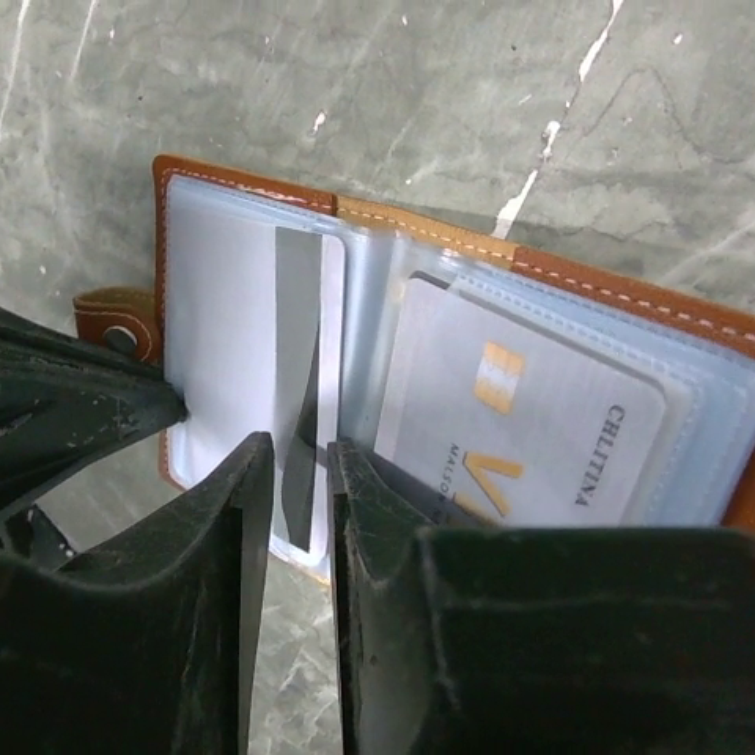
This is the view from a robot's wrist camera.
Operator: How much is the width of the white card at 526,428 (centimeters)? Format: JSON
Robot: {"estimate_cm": 5.1}
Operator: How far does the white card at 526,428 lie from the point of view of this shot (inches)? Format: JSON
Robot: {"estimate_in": 4.2}
